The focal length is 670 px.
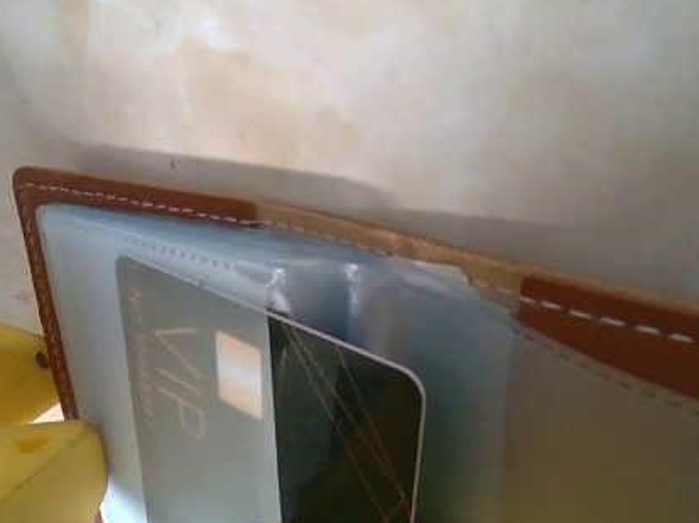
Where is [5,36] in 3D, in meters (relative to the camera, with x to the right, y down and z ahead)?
(-0.065, -0.043, 0.128)

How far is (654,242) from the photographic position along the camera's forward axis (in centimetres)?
6.5

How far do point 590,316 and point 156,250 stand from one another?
0.058m

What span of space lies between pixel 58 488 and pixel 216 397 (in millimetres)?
38

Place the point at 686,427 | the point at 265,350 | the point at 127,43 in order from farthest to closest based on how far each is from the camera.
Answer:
the point at 127,43
the point at 265,350
the point at 686,427

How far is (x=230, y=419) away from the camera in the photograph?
0.302ft

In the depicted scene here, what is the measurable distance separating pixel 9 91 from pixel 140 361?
67 millimetres

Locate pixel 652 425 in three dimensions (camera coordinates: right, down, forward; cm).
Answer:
(3.0, 1.6, 6.5)

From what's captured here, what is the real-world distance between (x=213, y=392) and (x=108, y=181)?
0.044 metres

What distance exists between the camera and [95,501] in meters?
0.119

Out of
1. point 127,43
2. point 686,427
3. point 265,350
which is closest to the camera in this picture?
point 686,427

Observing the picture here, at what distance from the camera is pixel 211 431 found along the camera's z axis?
9.6 centimetres

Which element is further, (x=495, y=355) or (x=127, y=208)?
(x=127, y=208)

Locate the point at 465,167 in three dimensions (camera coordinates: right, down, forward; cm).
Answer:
(1.3, -1.0, 7.6)

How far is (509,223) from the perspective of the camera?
0.074m

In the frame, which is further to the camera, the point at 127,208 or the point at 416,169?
the point at 127,208

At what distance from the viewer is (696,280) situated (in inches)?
2.50

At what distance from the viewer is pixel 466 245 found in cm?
7.8

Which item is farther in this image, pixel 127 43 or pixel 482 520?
pixel 127 43

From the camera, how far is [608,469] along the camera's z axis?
0.069 m

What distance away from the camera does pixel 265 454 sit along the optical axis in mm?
89

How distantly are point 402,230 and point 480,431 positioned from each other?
0.086 feet
